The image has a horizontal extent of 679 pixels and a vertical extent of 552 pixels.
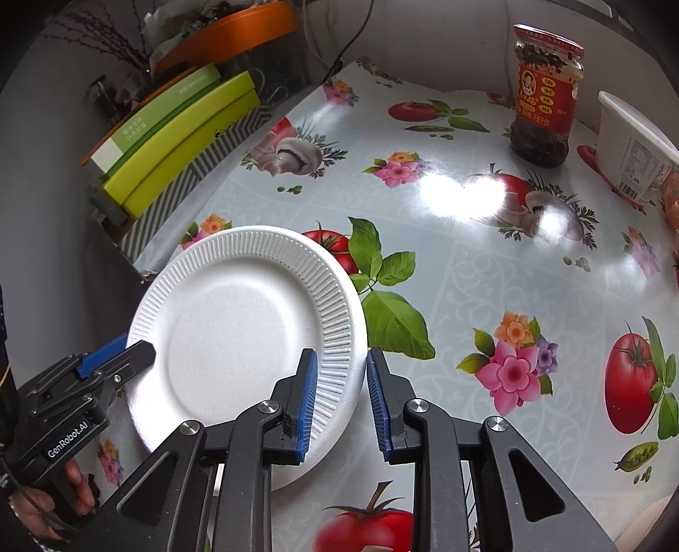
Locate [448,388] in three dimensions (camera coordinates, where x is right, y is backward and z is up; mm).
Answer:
(57, -119, -51)

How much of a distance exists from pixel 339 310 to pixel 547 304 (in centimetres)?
12.7

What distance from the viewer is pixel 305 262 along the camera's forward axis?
154 millimetres

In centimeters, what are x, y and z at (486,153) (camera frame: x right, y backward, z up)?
(14.1, -19.6, 12.9)

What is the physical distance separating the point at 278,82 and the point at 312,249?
0.44 m

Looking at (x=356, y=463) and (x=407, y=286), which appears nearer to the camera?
(x=356, y=463)

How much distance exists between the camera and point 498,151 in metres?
0.19

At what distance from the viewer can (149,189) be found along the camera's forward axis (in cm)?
25.7

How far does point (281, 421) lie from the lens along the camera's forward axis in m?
0.07

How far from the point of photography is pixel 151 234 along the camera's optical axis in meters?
0.28

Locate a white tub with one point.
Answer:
(632, 157)

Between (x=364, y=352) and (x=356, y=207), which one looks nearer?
(x=364, y=352)

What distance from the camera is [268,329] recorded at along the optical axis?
149 mm

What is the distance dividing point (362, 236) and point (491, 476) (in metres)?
0.16

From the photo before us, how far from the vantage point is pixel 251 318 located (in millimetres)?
155

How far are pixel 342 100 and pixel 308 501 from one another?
0.40m

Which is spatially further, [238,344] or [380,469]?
[238,344]

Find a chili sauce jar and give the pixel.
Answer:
(543, 98)

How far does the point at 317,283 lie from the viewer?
147mm
